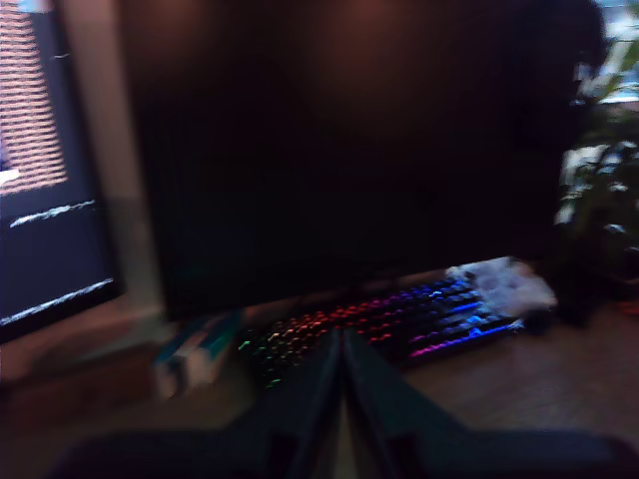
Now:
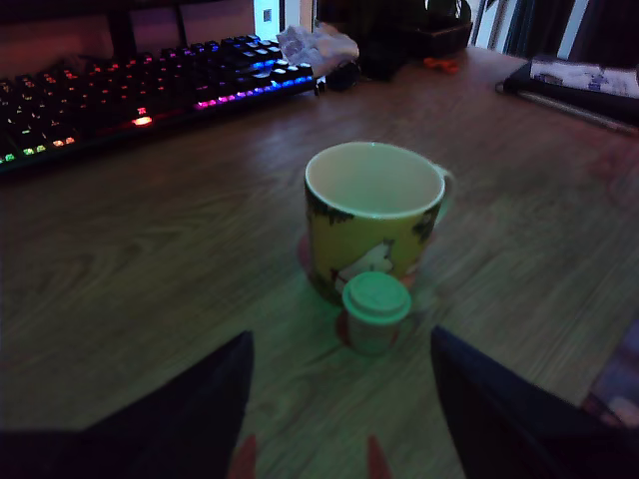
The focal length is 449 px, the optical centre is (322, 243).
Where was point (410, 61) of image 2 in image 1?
[605, 302]
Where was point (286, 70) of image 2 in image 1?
[486, 319]
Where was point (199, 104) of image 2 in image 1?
[414, 352]
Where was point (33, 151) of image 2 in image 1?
hidden
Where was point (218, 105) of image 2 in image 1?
[429, 352]
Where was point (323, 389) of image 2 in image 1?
out of view
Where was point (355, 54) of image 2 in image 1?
[552, 303]
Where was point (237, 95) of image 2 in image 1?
[445, 343]
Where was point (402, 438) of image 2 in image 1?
out of view
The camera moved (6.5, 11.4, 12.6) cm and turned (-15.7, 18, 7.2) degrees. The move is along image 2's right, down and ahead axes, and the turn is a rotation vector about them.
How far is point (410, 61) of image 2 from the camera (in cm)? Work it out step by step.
Match in image 1: (605, 302)
Lens distortion: small
With the camera's turn undone = (605, 302) rotated by (15.7, -18, -7.2) degrees = (435, 154)
Shift in y = 154 − 61 = 93 px
Pixels from centre = 154 − 243 = -89 px
Depth = (focal length × move down − pixels from centre × move ahead) ÷ shift = (449 × 11.4 − (-89) × 12.6) ÷ 93 = (5118.6 − (-1121.4)) ÷ 93 = 6240 ÷ 93 = 67.1 cm
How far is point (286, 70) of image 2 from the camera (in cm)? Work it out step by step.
Match in image 1: (486, 319)
Lens distortion: small
With the camera's turn undone = (486, 319) rotated by (15.7, -18, -7.2) degrees = (337, 182)
Shift in y = 182 − 70 = 112 px
Pixels from centre = 182 − 243 = -61 px
Depth = (focal length × move down − pixels from centre × move ahead) ÷ shift = (449 × 11.4 − (-61) × 12.6) ÷ 112 = (5118.6 − (-768.6)) ÷ 112 = 5887.2 ÷ 112 = 52.6 cm
